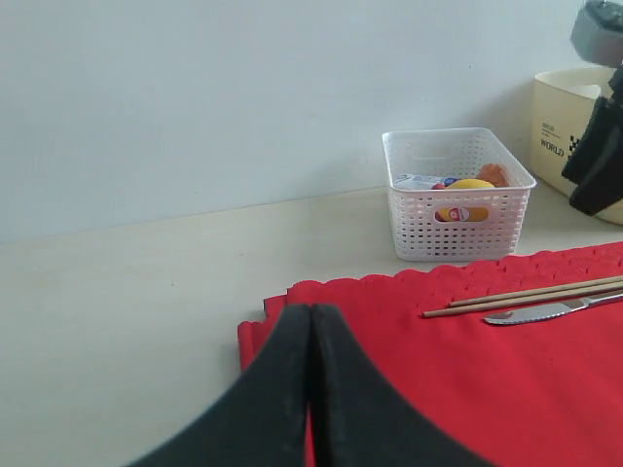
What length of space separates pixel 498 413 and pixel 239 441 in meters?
0.33

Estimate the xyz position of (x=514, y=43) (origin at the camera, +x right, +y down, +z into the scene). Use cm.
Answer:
(29.2, -24.1, 69.1)

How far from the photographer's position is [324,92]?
655mm

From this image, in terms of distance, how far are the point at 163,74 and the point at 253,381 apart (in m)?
0.58

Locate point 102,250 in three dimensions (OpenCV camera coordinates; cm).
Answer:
(-26.4, 4.9, 61.3)

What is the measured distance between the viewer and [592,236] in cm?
56.8

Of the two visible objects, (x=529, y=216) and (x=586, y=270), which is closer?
(x=586, y=270)

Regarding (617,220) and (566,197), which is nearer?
(617,220)

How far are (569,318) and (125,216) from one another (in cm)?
54.4

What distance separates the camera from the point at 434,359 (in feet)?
1.27

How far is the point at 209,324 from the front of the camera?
46.4cm

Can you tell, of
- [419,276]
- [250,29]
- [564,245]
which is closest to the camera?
[419,276]

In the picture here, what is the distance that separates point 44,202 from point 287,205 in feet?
1.05

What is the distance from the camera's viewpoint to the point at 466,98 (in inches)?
28.02

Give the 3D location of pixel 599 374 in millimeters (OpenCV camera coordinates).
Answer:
(217, 122, 363)

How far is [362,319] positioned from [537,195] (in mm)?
384

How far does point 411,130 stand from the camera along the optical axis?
0.71 metres

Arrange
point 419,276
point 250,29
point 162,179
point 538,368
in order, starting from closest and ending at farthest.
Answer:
1. point 538,368
2. point 419,276
3. point 250,29
4. point 162,179

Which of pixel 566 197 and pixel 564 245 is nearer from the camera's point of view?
pixel 564 245

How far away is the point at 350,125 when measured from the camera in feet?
2.25

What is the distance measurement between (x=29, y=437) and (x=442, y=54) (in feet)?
2.08

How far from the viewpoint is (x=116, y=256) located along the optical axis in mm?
595

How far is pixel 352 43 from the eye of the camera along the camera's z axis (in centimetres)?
63.4
